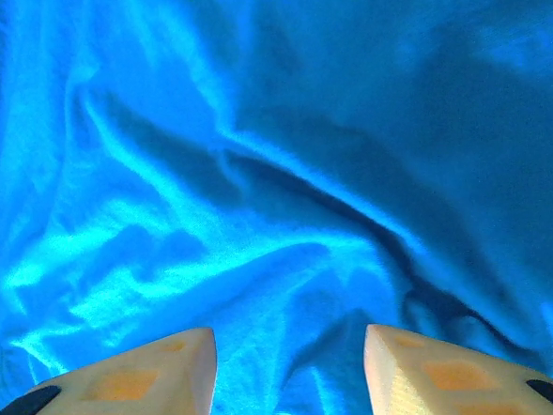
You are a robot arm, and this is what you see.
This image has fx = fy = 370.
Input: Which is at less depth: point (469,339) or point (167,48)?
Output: point (469,339)
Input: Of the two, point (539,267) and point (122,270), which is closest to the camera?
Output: point (539,267)
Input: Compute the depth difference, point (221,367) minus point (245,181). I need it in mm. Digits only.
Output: 33
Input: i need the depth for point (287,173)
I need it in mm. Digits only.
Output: 147
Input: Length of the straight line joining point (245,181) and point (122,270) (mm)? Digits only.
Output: 98
